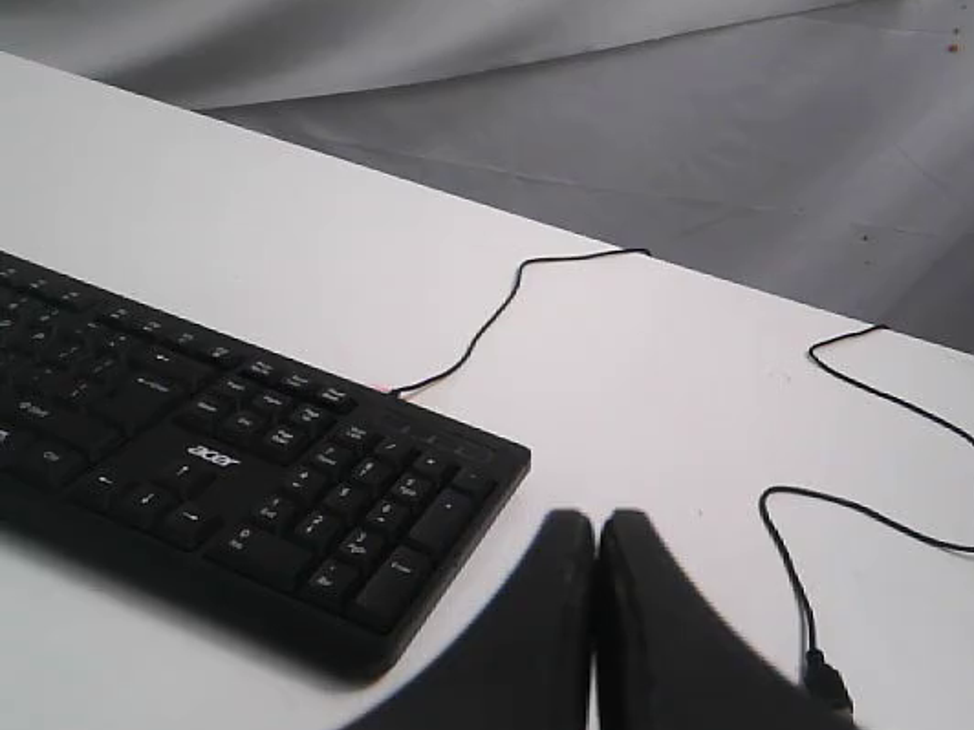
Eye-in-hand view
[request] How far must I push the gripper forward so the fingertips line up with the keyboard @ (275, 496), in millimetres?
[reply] About 221 mm.
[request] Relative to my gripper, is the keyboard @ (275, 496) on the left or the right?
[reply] Left.
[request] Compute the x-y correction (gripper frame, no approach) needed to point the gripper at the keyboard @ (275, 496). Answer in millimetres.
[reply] 122 mm to the left, 100 mm down.
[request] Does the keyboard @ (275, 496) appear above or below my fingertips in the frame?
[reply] Above.
